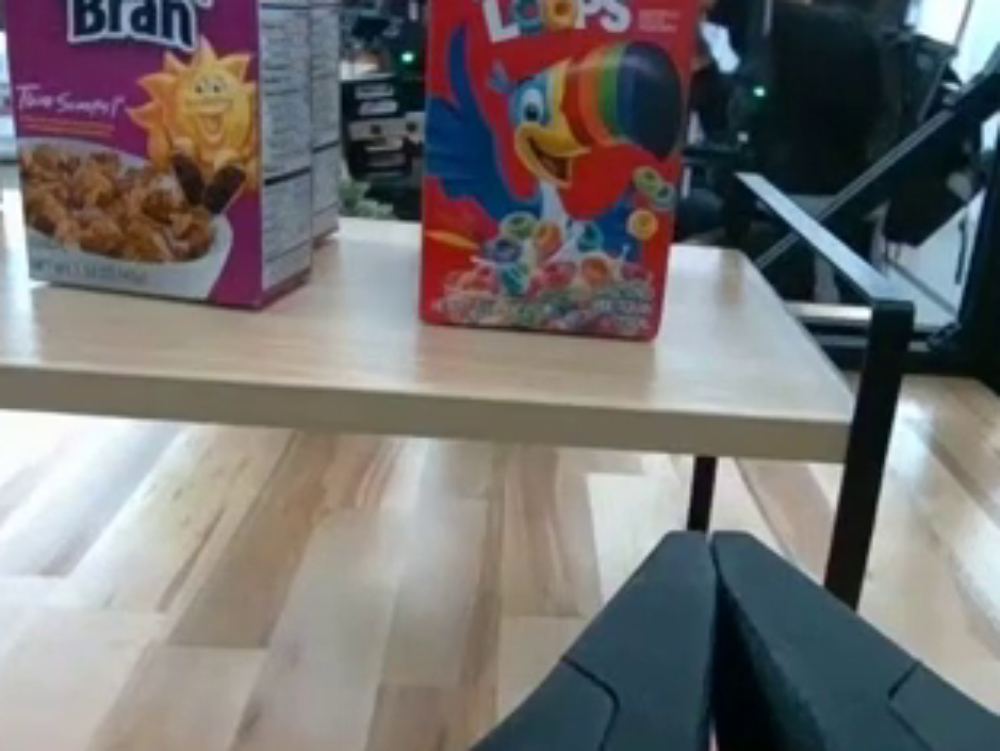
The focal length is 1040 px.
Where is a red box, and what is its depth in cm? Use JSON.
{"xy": [563, 7], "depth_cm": 27.7}
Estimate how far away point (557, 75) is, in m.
0.28
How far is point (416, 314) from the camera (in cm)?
32.6
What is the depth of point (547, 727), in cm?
6.4
